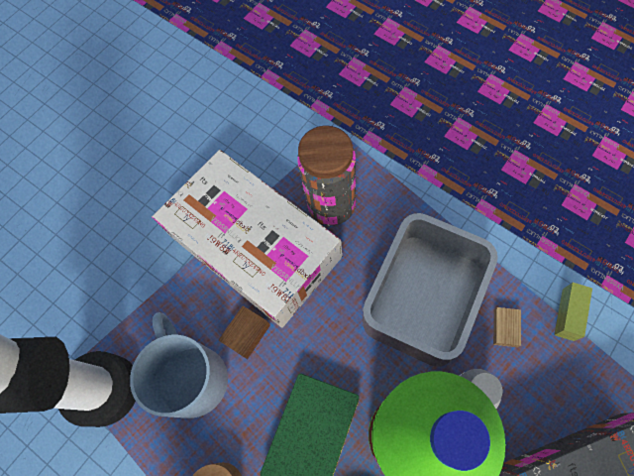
Check whether the distance from the camera to the mug at column 177, row 375 is below 400 millimeters. Write 1 for yes and 0 for no.
Answer: 0
Depth of the spot at column 463, row 426 from the viewer in millimeters?
Answer: 271 millimeters
distance from camera to the spot at column 301, row 435 in millimeters?
Answer: 539 millimeters
For this photo, is the bottle at column 432, row 438 or the block at column 574, row 311 closer to the camera?
Answer: the bottle
Next, the distance between the spot at column 399, row 52 and the mug at column 177, row 375. Use millimeters.
Answer: 1293 millimeters
Which has more distance from the camera: the spot at column 193, row 189 or the spot at column 388, row 115?
Answer: the spot at column 388, row 115
How far would I have to move to get from the block at column 574, row 311 to the spot at column 158, row 248 in a straight line in millimeters?
Answer: 503 millimeters
